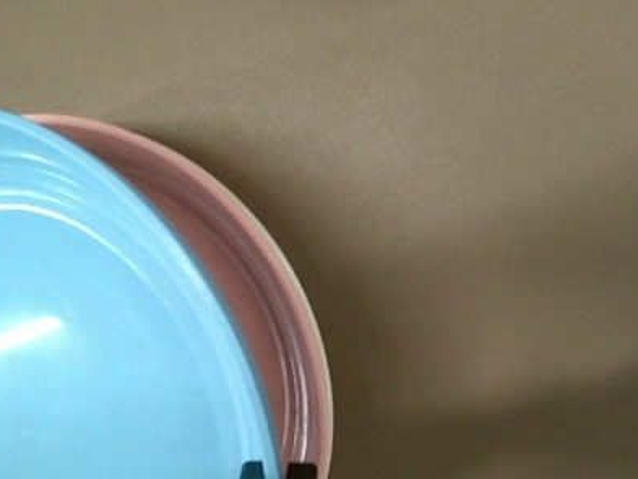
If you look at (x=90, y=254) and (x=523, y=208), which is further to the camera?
(x=523, y=208)

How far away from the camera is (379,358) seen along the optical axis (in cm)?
22.4

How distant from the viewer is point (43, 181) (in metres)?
0.170

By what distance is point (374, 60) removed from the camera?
0.217 meters

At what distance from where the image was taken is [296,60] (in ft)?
0.734

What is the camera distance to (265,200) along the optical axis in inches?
9.06

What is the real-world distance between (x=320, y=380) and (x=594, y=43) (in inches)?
5.45

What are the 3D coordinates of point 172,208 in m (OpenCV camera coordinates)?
(-0.044, -0.009, 0.190)

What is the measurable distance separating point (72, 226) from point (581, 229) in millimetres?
157

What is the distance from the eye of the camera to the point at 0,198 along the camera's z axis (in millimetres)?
174

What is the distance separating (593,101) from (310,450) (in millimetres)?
145

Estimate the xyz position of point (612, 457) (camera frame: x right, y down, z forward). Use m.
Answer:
(0.100, 0.074, 0.207)

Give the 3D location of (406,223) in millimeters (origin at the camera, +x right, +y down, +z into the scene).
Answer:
(30, -5, 219)

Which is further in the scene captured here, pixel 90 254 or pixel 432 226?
pixel 432 226

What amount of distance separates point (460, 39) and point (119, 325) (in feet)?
0.462

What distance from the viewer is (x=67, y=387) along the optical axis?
0.183 metres

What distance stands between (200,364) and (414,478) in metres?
0.098

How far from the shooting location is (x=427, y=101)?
0.214m

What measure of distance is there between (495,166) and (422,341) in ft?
0.214

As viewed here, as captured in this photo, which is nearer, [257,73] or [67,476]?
[67,476]

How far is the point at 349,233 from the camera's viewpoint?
0.224 metres
